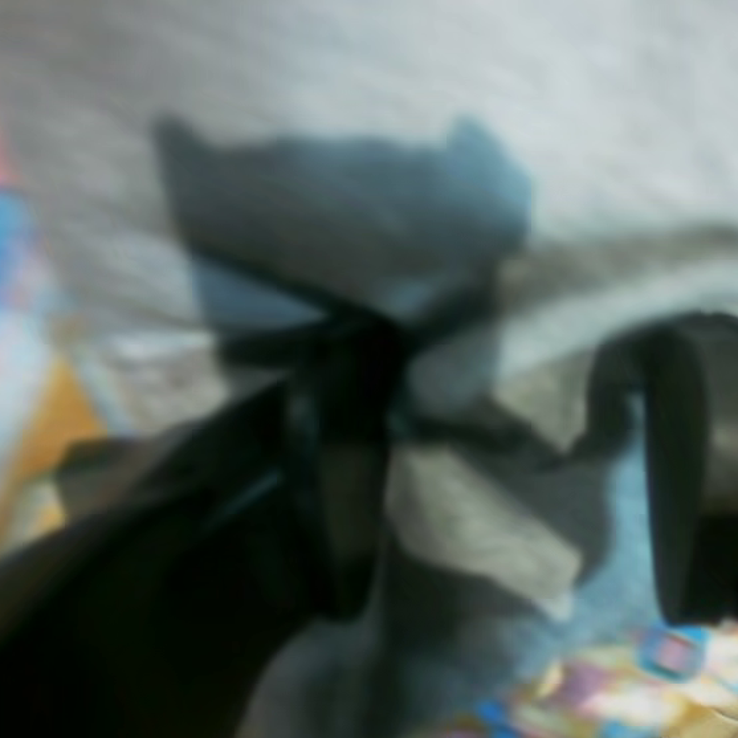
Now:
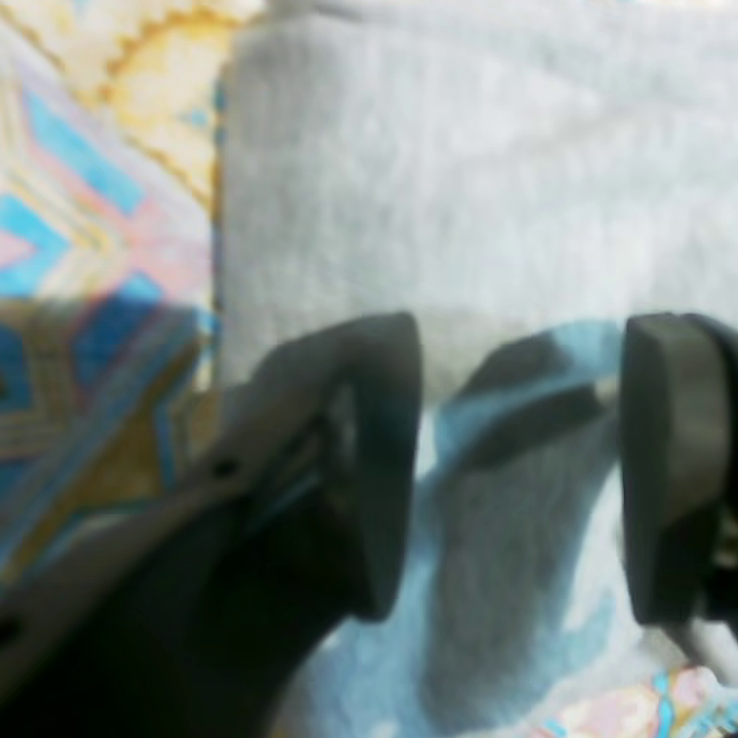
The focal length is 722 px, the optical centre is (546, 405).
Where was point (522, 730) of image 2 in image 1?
[645, 642]
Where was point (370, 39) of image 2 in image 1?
out of view
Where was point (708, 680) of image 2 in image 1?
out of view
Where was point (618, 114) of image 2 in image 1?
out of view
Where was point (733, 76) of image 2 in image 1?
out of view
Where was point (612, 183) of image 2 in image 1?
out of view
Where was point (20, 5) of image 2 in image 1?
out of view
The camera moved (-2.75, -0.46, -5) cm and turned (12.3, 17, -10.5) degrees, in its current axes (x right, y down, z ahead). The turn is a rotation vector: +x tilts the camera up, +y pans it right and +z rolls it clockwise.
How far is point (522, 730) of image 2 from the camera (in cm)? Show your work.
Same point in image 1: (645, 642)
Lens distortion: small
With the camera's turn undone = (645, 642) rotated by (-12.3, -17, 10.5) degrees = (362, 830)
Parallax in x = 362 - 522 = -160 px
Pixels from centre = 362 - 546 = -184 px
Depth = (focal length * move right - pixels from centre * move ahead) / parallax = (722 * (-2.75) - (-184) * (-5)) / (-160) = (-1985.5 - 920) / (-160) = -2905.5 / (-160) = 18.2 cm
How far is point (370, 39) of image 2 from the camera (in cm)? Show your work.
Same point in image 1: out of view, so can't triangulate
Depth ~ 12.2 cm
